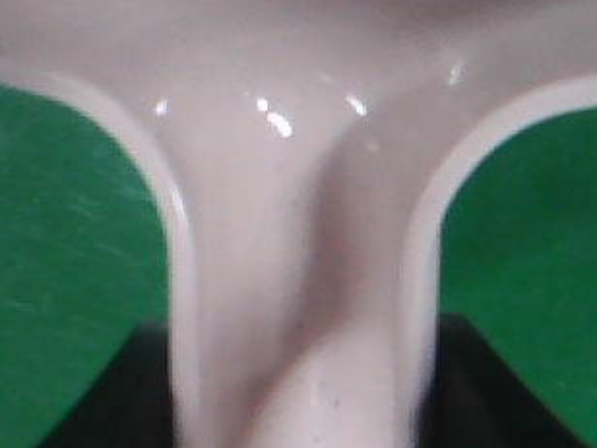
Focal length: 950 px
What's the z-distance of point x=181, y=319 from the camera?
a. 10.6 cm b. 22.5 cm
a

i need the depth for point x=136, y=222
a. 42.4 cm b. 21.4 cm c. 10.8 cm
b

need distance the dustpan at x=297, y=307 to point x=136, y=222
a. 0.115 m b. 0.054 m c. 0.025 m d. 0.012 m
a

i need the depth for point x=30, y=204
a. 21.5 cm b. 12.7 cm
a

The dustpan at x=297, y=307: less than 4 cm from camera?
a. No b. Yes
a

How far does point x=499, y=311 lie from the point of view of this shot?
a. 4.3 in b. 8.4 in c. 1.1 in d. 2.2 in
b

